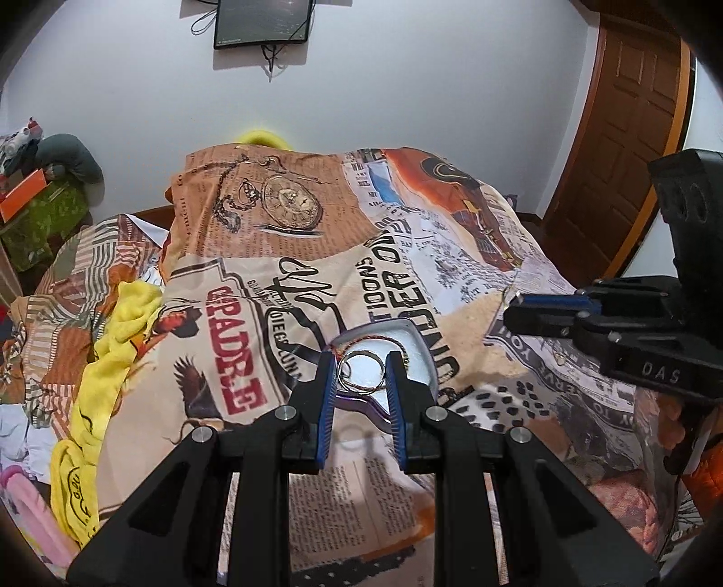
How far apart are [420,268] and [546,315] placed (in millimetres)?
240

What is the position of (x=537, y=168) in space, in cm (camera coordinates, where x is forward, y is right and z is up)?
(161.5, 129.5, 91.2)

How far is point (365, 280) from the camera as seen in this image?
318mm

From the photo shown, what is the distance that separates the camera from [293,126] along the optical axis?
3.626 feet

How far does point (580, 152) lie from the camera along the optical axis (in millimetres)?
1342

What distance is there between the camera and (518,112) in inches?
49.88

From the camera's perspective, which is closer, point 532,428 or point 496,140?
point 532,428

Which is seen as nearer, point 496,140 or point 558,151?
point 496,140

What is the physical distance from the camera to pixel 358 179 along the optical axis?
0.659 m

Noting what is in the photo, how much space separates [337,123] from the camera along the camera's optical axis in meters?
1.153

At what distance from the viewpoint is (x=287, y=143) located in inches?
45.47

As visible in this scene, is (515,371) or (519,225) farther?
(519,225)

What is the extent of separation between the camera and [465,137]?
135.9cm

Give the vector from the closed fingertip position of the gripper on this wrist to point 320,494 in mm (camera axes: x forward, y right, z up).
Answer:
(30, -30, -113)

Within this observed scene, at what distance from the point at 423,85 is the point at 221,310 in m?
1.414

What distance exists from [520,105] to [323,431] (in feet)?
6.374

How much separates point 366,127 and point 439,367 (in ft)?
4.258

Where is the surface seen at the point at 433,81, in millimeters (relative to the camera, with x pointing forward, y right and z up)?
(1081, 361, 1062)

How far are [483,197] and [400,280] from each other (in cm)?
43.5

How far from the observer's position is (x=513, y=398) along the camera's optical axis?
19.4 cm

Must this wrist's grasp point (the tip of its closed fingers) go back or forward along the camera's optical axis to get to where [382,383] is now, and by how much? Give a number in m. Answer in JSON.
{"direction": "forward", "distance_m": 0.086}

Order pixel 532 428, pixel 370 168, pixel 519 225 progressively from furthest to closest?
pixel 370 168, pixel 519 225, pixel 532 428

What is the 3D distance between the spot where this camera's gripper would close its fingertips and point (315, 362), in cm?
12.5

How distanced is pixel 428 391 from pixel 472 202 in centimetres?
61.2

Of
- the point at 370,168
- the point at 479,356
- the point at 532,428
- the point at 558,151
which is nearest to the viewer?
the point at 532,428

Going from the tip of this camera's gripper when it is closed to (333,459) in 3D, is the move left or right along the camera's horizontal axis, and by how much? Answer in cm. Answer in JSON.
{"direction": "left", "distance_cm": 2.2}

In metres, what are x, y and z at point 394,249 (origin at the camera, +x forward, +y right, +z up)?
(0.379, 0.044, 0.057)
